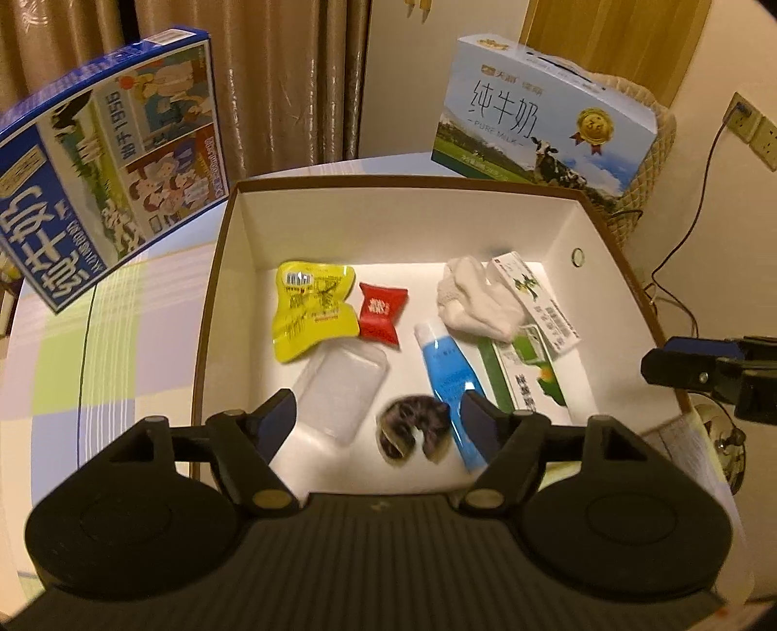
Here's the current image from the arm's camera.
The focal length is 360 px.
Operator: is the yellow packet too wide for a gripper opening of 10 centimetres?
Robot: No.
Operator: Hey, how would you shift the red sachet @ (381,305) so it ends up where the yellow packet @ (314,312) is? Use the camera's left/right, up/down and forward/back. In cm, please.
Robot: Left by 6.1 centimetres, down by 0.6 centimetres and back by 0.7 centimetres.
